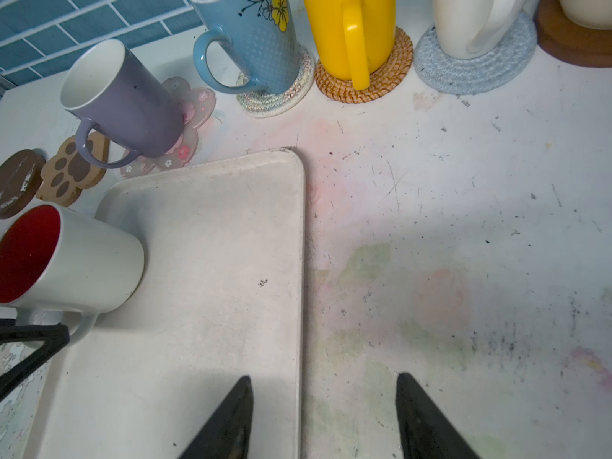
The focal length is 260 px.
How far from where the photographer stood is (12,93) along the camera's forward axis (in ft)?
1.88

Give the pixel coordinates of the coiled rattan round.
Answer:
(369, 85)

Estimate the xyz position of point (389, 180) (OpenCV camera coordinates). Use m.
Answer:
(0.078, -0.041, 0.237)

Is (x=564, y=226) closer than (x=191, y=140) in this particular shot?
Yes

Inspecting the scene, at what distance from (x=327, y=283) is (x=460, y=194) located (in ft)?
0.43

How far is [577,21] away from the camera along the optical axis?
0.21 metres

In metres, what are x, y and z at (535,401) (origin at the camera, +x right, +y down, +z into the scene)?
(0.147, 0.102, 0.152)

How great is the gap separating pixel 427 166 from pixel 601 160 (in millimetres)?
124

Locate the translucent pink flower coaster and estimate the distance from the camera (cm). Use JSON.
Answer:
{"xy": [180, 153], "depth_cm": 34.2}

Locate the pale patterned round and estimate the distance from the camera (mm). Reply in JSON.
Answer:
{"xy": [278, 100], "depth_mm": 312}

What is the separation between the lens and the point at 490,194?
204 millimetres

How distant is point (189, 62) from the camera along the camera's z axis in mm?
409

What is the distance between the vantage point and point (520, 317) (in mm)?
170

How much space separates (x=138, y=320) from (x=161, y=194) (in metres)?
0.14

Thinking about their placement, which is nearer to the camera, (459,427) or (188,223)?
(459,427)

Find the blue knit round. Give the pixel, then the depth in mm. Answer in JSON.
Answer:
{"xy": [476, 67], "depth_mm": 241}

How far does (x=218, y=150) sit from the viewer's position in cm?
32.5

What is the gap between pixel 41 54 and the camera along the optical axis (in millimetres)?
553

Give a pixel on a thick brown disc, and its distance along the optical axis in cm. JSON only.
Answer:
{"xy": [599, 52], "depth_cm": 20.4}

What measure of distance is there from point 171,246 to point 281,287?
142 mm

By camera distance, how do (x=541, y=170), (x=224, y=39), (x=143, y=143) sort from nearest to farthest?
1. (x=541, y=170)
2. (x=224, y=39)
3. (x=143, y=143)

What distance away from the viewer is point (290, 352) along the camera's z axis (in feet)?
0.69
